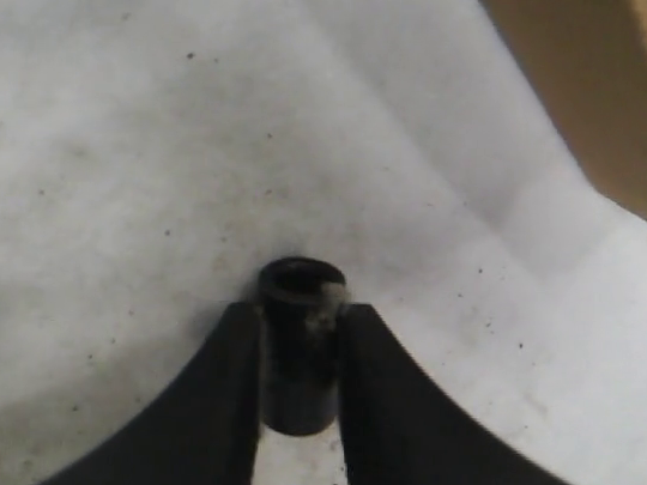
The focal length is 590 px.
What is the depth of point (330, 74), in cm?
11.3
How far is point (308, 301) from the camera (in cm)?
11.0
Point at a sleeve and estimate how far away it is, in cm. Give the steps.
Location: (301, 365)
Edge pixels: (302, 256), (302, 435)
Apparent span = 435 − 256 = 179 px
Physical span ≈ 3.5 cm
Distance = focal length × physical span ÷ apparent span = 590 × 3.5 ÷ 179 = 11.5 cm
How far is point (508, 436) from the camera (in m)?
0.188
